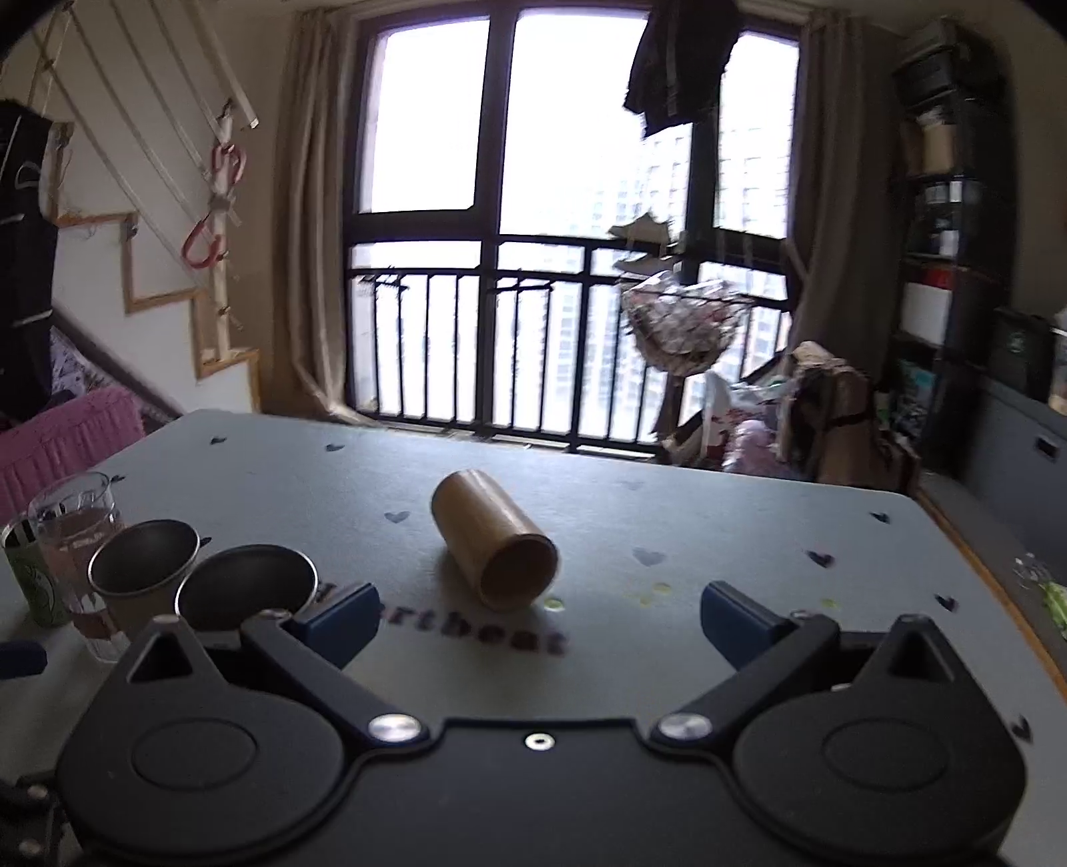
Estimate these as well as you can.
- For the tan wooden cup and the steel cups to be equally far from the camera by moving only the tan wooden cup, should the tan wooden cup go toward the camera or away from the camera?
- toward the camera
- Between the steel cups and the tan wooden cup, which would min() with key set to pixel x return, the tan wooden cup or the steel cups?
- the steel cups
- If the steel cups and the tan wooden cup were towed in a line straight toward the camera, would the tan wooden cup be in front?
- no
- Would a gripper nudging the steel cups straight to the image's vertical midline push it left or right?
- right
